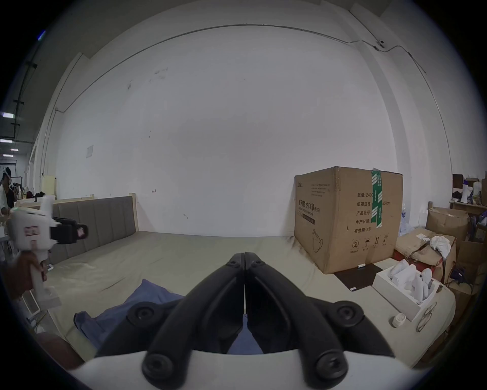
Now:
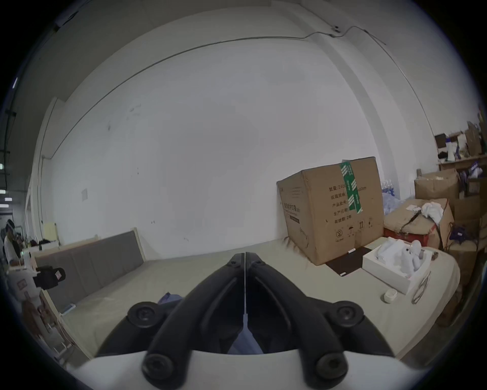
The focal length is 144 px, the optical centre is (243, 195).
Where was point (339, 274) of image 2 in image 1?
[349, 288]
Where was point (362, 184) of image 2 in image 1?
[387, 198]
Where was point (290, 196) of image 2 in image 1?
[309, 194]
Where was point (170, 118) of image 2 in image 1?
[195, 87]
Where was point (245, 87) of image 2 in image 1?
[280, 73]
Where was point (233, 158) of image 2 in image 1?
[254, 141]
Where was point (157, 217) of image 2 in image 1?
[159, 187]
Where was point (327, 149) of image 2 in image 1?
[351, 156]
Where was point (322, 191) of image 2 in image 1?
[350, 194]
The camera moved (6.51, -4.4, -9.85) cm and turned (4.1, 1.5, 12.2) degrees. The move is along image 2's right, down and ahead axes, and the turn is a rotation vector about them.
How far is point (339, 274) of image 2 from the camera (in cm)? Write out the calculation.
In image 1: (349, 288)
Lens distortion: too large to triangulate
Depth ~ 48.1 cm
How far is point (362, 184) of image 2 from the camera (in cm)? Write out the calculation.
In image 1: (387, 198)
Lens distortion: too large to triangulate
Depth ~ 61.7 cm
